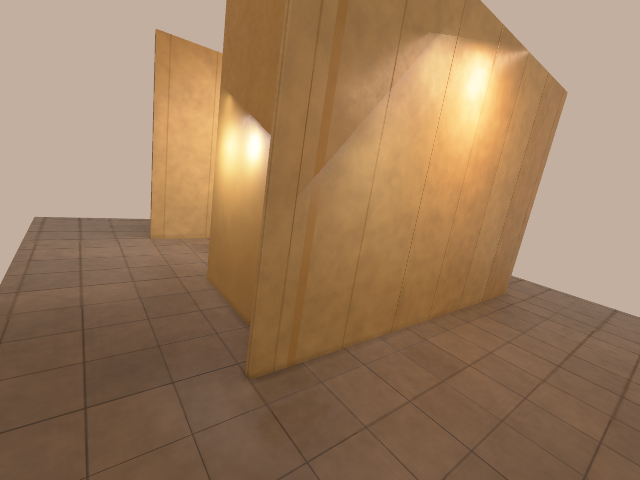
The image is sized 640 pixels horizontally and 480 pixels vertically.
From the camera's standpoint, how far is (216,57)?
3824 mm

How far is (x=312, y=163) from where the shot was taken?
155.0 cm

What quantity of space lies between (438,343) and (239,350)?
5.046 feet

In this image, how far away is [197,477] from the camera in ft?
3.726

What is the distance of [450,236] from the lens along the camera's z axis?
2631mm

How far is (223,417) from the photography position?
141.4 centimetres

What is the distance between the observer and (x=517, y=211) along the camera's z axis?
11.210 feet

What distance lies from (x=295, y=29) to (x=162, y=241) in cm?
336.3

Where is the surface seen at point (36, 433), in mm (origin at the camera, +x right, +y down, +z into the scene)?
(-1136, 776, 1207)

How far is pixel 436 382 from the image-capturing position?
1.911 meters

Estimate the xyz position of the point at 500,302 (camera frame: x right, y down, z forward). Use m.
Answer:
(2.140, 0.741, 3.569)

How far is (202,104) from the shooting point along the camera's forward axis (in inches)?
152.37

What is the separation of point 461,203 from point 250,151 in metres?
1.800

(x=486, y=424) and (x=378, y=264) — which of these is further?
(x=378, y=264)

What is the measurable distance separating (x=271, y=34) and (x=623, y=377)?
355.4 centimetres

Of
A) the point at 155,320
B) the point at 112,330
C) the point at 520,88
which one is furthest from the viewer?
the point at 520,88

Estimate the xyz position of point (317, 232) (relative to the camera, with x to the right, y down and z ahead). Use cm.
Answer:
(-1.4, -4.2, 169.4)

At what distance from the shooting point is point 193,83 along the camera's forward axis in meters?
3.746

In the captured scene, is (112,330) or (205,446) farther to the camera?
(112,330)

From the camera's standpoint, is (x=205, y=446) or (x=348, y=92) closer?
(x=205, y=446)

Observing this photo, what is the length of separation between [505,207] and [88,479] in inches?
145.49

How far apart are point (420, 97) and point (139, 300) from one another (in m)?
2.507

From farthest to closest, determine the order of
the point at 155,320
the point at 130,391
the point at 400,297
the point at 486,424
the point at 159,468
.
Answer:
the point at 400,297, the point at 155,320, the point at 486,424, the point at 130,391, the point at 159,468
